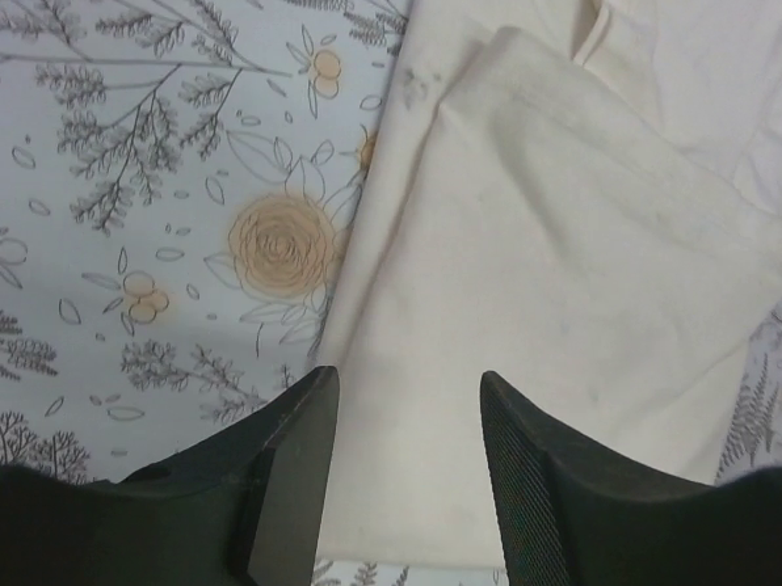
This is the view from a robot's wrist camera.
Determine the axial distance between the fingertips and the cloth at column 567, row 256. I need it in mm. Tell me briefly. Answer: The cloth at column 567, row 256: 92 millimetres.
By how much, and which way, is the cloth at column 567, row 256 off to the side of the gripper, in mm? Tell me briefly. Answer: 73 millimetres right or so.
